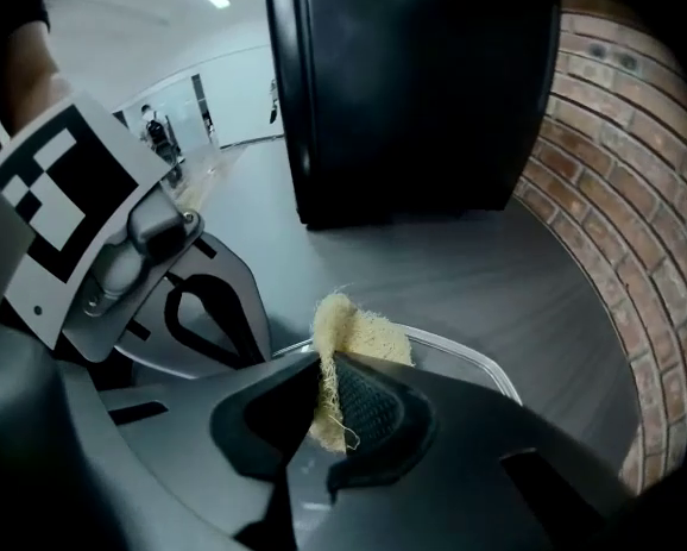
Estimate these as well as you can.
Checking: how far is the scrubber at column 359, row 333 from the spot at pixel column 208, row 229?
About 31.3 cm
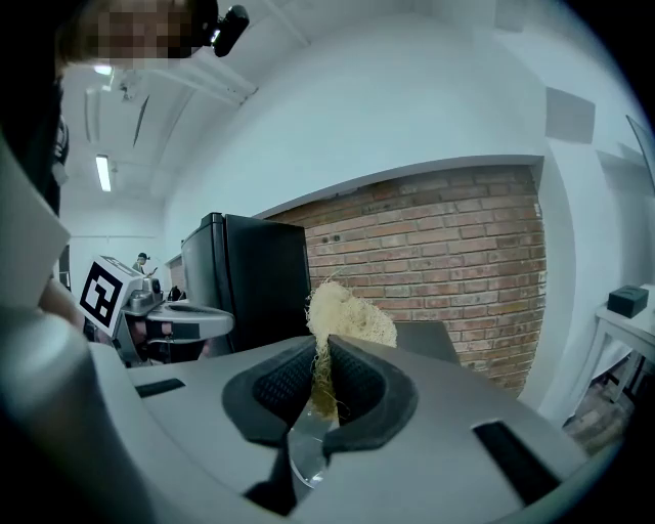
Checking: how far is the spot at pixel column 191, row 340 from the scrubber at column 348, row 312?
About 17.8 cm
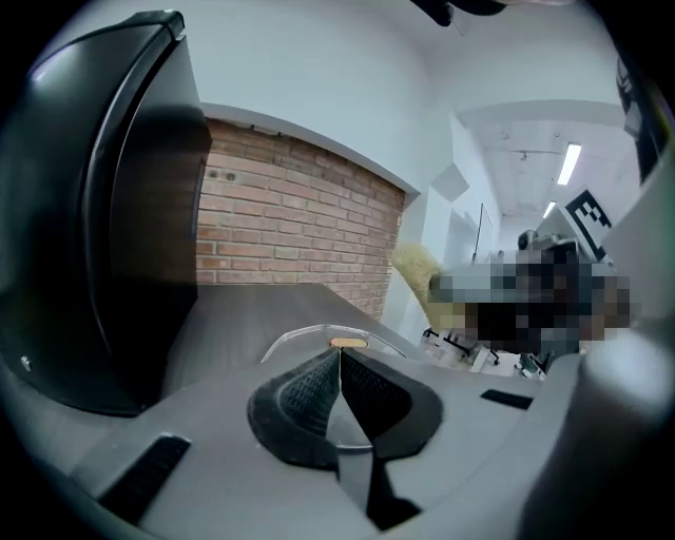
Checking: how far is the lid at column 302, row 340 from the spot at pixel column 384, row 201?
About 95.4 cm
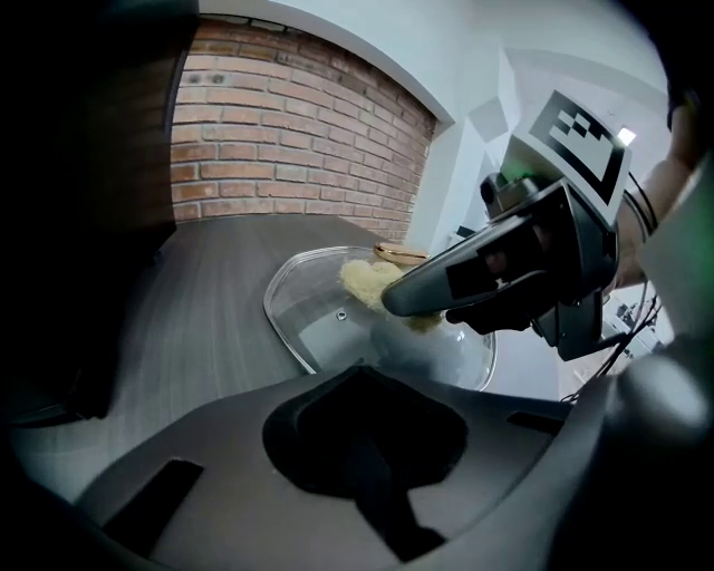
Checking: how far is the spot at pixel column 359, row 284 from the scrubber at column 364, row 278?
About 0.7 cm
